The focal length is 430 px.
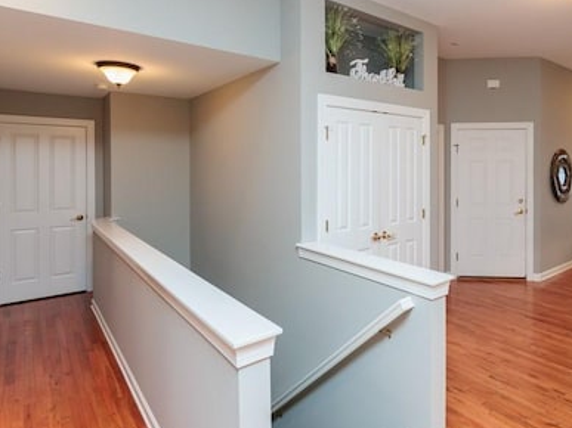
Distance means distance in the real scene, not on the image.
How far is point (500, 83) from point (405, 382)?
430 centimetres

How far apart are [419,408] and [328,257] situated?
3.52 feet

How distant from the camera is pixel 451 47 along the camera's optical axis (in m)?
4.62

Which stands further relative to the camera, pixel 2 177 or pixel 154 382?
pixel 2 177

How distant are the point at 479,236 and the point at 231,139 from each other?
11.1ft

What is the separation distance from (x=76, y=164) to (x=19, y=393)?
2869 millimetres

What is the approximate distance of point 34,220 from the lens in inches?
198

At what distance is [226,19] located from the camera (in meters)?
3.02

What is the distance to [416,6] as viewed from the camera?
344cm

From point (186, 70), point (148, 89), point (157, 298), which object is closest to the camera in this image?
point (157, 298)

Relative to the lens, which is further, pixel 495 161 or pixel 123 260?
pixel 495 161

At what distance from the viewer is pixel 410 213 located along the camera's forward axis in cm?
377

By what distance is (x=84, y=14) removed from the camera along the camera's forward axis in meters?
2.53

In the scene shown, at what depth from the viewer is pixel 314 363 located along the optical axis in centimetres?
316

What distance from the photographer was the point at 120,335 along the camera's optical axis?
3.39 m

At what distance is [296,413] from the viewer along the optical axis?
3.31 metres

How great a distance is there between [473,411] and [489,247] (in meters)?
3.23

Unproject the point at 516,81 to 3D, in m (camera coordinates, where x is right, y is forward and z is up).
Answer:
(2.89, 4.97, 1.66)

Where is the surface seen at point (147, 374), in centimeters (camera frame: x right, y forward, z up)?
(-80, 269, -94)

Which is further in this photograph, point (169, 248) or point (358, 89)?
point (169, 248)

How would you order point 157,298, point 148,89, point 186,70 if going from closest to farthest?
1. point 157,298
2. point 186,70
3. point 148,89

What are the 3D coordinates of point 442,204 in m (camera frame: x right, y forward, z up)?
(2.03, 5.33, 0.13)

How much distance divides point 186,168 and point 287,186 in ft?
7.65
